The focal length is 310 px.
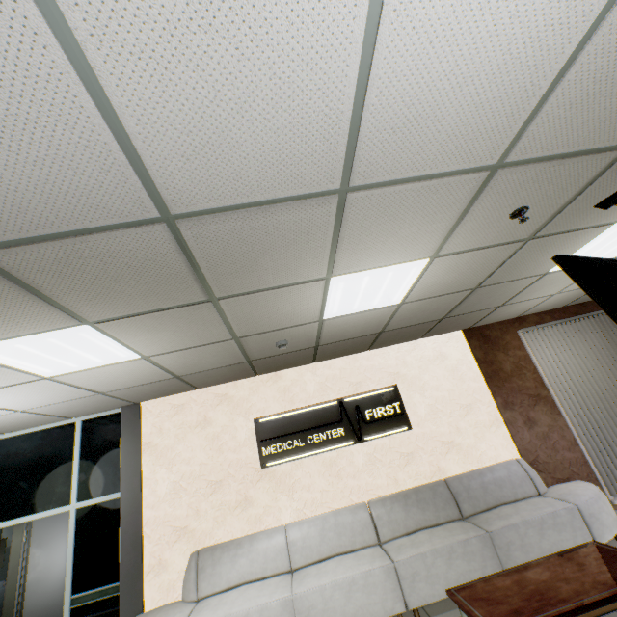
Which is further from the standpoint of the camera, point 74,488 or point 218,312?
point 74,488

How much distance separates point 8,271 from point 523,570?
4.67 m

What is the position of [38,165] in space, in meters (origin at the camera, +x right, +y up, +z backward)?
(-1.11, 0.59, -1.27)

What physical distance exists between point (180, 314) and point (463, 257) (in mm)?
2697

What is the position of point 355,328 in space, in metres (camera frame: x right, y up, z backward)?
(0.64, -0.27, -4.20)

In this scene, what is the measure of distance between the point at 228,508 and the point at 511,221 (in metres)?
5.04

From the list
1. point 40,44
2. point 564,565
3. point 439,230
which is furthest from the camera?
point 564,565

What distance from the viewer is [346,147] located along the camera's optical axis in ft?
5.11

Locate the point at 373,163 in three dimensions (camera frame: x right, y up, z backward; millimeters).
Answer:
(353, 788, -1676)

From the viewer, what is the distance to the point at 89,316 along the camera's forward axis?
7.83 ft

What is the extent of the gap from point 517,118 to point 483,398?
4841 mm

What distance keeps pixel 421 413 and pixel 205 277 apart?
439 cm

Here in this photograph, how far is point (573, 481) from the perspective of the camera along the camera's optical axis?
464 centimetres

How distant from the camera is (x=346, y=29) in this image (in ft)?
3.59

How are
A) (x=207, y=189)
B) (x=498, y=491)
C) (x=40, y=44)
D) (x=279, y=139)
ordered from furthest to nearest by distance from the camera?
(x=498, y=491), (x=207, y=189), (x=279, y=139), (x=40, y=44)

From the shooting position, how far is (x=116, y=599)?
13.5 feet

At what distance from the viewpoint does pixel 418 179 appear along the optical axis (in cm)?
189

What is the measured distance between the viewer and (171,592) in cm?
411

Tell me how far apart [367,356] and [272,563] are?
10.8 feet

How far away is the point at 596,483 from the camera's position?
4793 mm

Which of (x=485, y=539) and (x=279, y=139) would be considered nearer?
(x=279, y=139)

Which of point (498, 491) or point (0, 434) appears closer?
point (498, 491)

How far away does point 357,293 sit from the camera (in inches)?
125
